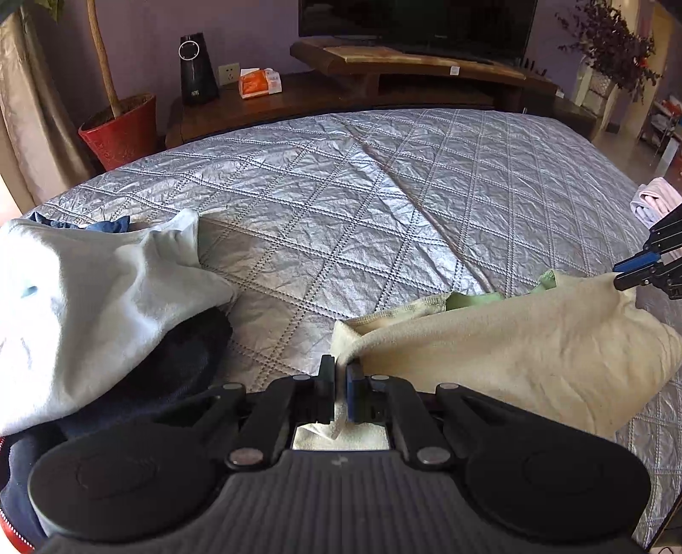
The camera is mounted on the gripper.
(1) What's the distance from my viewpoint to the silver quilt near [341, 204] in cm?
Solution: 31 cm.
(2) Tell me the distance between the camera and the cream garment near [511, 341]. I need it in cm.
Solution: 18 cm.
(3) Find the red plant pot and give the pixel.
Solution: [119, 132]
